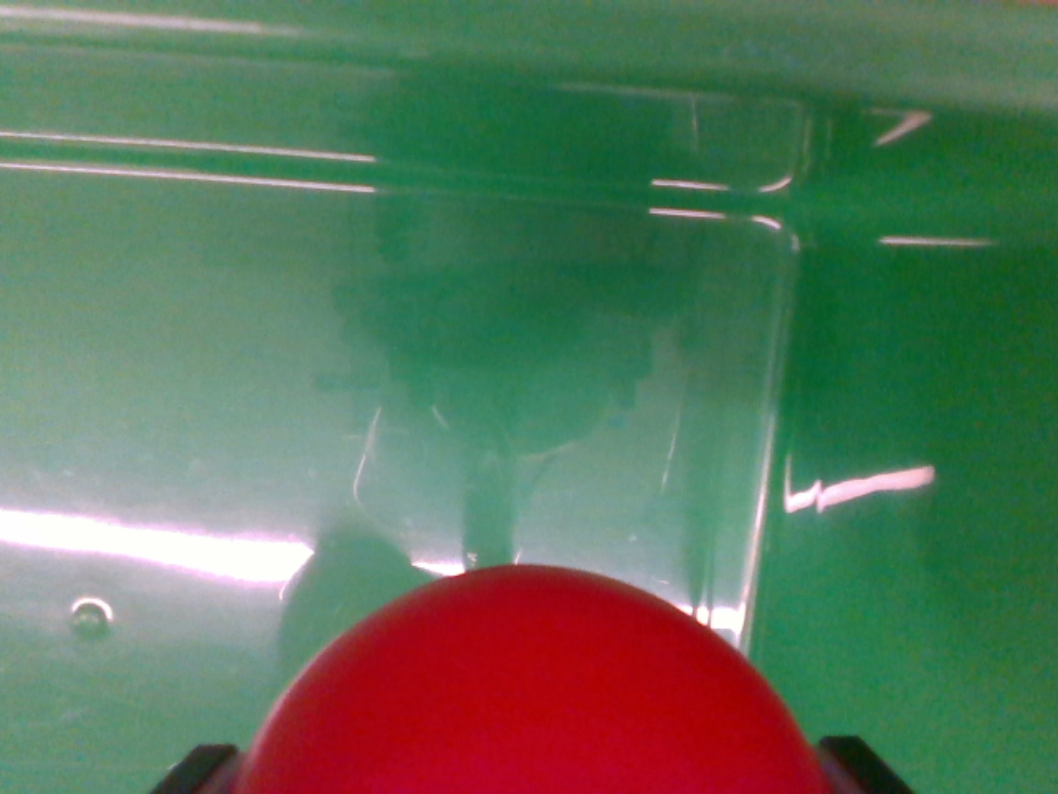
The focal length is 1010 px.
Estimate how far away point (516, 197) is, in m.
0.234
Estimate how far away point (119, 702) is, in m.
0.270
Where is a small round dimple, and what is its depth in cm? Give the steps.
Pixel: (90, 612)
Endpoints: (91, 597), (91, 639)
Size in pixels = 639 - 597 = 42 px
Physical size ≈ 1.1 cm
Depth = focal length · physical size / size in pixels = 1010 · 1.1 / 42 = 26.5 cm
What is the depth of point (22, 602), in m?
0.260
